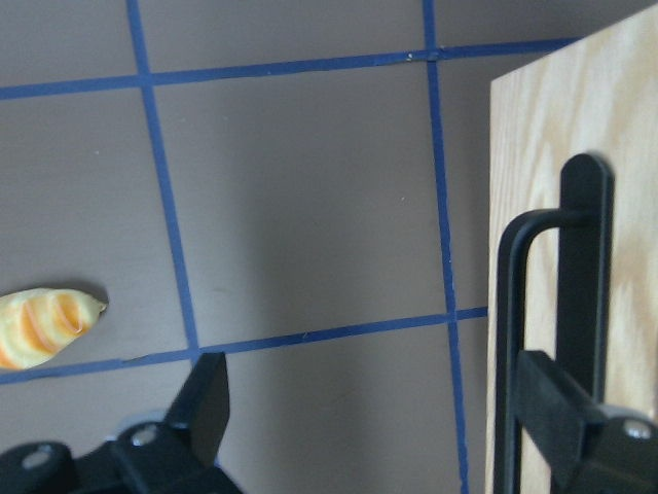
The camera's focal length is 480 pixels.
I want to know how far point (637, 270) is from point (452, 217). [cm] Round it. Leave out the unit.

23

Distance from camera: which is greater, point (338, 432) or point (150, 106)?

point (338, 432)

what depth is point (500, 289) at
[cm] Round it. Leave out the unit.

22

